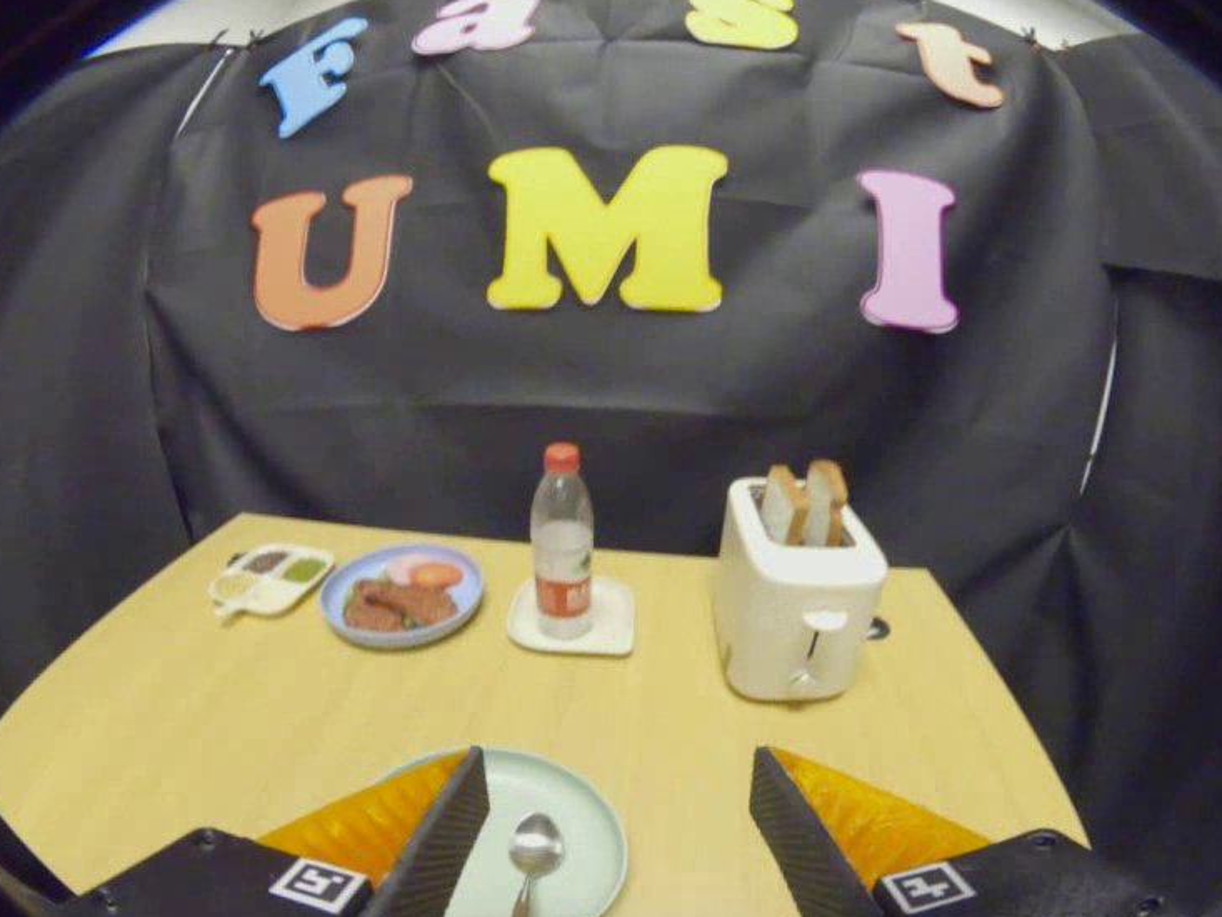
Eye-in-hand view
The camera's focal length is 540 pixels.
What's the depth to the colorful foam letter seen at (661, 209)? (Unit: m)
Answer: 0.657
